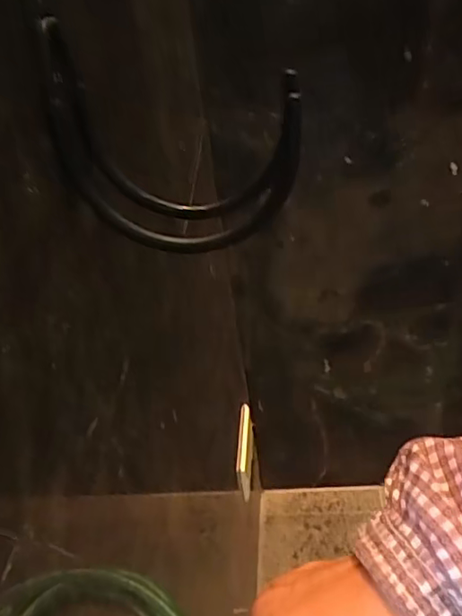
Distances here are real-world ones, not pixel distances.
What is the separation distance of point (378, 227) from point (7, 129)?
832 mm

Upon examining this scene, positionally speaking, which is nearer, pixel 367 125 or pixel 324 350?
pixel 367 125

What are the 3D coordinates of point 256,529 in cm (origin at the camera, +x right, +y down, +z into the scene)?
(6.0, 52.9, 133.9)

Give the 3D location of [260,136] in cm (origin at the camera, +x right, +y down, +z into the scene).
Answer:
(4.9, -28.2, 94.1)

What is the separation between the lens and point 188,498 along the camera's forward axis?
4.466ft

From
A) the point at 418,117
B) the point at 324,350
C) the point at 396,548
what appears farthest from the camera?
the point at 324,350

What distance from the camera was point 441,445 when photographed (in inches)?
9.66

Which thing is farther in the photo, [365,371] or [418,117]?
[365,371]

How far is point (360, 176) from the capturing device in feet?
3.125

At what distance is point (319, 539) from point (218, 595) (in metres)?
0.257

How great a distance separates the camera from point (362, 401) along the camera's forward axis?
1253 millimetres

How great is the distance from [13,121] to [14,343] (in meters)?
0.113

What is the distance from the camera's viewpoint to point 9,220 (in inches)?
10.90

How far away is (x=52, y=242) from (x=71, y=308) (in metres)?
0.041

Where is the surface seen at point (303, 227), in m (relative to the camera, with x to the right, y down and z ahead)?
(0.131, -0.145, 1.023)

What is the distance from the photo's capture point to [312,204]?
996mm

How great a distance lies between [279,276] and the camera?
42.13 inches

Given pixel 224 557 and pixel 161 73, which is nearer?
pixel 161 73

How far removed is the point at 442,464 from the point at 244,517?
1199 millimetres

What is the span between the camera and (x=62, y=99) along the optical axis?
1.111ft

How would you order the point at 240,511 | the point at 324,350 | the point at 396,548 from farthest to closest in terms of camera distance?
1. the point at 240,511
2. the point at 324,350
3. the point at 396,548

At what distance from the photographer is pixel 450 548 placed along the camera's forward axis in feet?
0.682

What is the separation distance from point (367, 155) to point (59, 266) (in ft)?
2.354
